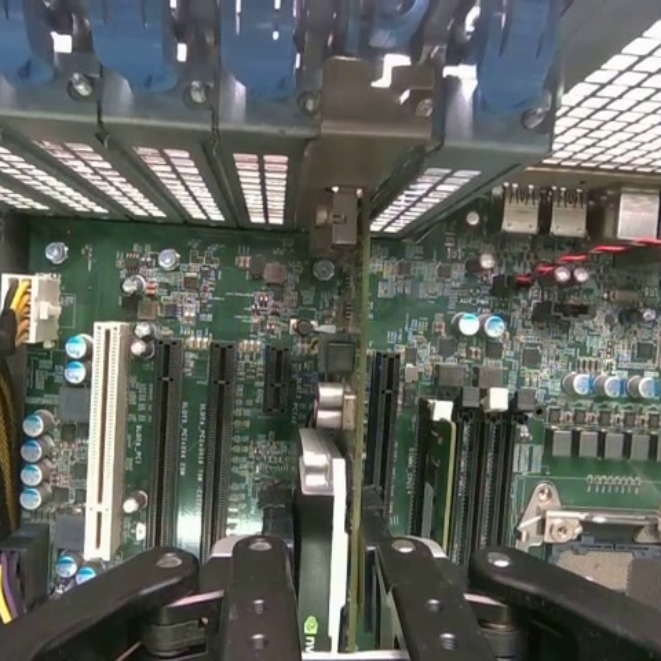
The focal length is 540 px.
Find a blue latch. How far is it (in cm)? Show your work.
Pixel: (259, 48)
Edges: (222, 50), (295, 50)
Size in pixels = 295 - 222 = 73 px
True size ≈ 1.2 cm
Depth = focal length · true size / size in pixels = 540 · 1.2 / 73 = 8.9 cm
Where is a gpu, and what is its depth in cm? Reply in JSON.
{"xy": [321, 475], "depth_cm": 14.3}
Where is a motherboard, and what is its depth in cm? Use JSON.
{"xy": [207, 295], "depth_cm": 20.5}
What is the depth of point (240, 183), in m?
0.136
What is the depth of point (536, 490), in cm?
21.3
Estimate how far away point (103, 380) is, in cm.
19.3
